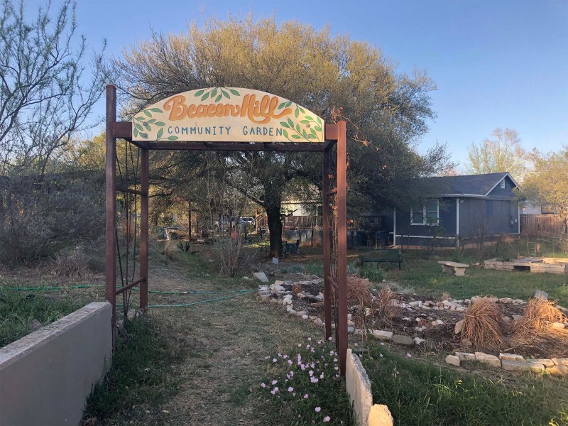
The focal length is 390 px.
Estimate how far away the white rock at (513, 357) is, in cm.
441.8
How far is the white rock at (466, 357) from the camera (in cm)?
448.0
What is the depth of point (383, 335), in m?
5.023
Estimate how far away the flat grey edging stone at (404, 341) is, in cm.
487.1
